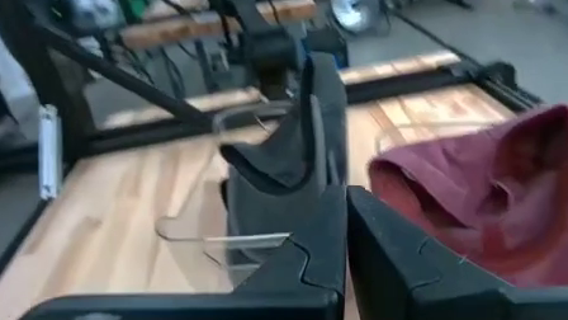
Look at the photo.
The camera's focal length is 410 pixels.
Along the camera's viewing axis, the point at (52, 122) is 70.1 centimetres out.
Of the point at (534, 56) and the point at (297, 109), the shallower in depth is the point at (297, 109).
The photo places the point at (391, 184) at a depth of 36.0 centimetres.
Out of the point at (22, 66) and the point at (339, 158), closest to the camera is the point at (339, 158).
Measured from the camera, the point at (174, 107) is 72.4 centimetres away.
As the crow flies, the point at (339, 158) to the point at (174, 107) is 40.8 centimetres.
